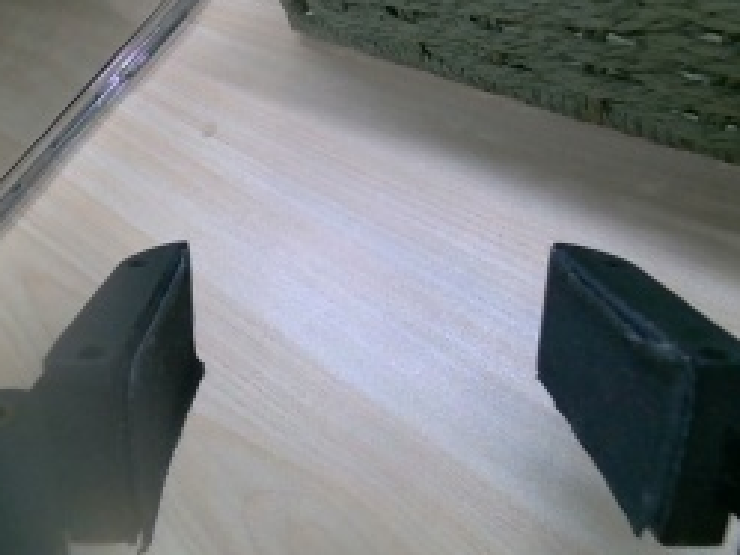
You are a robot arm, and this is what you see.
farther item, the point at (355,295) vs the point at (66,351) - the point at (355,295)
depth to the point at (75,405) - 2.7 inches
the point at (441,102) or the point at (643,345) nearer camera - the point at (643,345)
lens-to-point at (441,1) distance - 6.5 inches
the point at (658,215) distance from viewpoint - 6.0 inches
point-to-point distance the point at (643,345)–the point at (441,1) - 4.7 inches
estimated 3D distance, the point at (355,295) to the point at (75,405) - 4.2 inches
